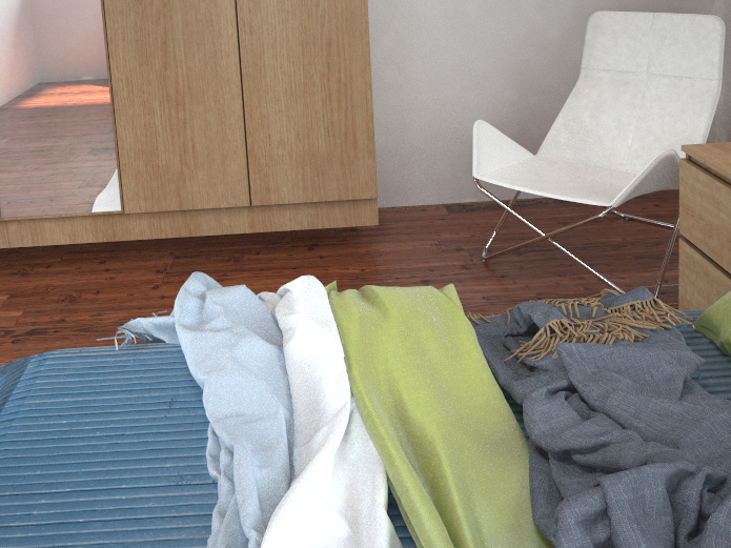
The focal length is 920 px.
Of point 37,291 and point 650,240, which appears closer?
point 37,291

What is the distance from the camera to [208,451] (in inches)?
64.4

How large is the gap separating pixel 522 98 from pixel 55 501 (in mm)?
2672

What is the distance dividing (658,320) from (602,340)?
193 mm

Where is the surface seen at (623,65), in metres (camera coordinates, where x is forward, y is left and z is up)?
(3.22, -0.91, 0.73)

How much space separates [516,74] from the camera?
367cm

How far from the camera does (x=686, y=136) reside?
119 inches

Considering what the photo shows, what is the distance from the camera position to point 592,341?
5.80 feet

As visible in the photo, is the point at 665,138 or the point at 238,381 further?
the point at 665,138

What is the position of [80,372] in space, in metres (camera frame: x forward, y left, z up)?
(1.93, 0.58, -0.20)

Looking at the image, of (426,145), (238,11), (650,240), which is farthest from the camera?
(426,145)

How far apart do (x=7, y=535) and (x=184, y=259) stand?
1.97 meters

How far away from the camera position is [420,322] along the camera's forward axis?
187cm

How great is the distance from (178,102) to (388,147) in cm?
103

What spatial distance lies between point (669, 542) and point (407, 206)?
108 inches

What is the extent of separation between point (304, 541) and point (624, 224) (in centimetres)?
250

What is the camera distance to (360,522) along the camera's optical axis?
140 centimetres

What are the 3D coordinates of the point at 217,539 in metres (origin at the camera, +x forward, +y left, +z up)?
(1.38, 0.21, -0.36)

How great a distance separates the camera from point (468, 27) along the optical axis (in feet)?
11.8

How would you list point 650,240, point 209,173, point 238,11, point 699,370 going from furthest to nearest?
point 650,240 > point 209,173 > point 238,11 > point 699,370

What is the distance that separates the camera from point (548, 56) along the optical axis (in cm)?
365

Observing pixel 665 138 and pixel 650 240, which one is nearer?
pixel 665 138

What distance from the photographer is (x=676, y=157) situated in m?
2.71
